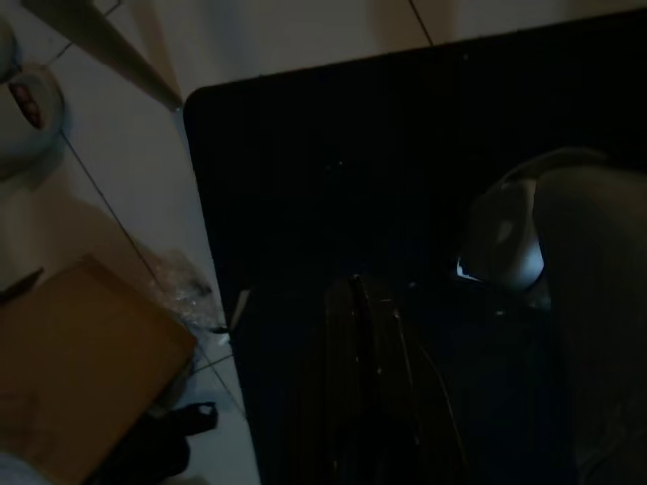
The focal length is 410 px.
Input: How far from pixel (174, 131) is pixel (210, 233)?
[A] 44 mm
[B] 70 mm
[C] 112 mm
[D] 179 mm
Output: [D] 179 mm
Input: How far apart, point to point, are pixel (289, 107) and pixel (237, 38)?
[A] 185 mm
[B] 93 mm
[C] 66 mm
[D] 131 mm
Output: [D] 131 mm
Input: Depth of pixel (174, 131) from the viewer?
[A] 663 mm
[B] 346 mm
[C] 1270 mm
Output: [A] 663 mm
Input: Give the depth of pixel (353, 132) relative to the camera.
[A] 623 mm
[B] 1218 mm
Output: [A] 623 mm
